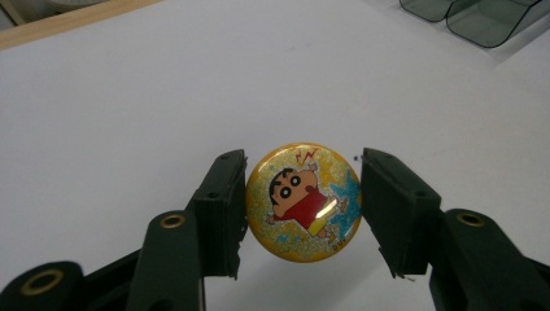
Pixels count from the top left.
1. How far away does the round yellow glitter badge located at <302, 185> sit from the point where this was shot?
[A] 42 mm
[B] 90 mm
B
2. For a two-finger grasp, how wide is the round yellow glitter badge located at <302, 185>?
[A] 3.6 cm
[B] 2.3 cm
A
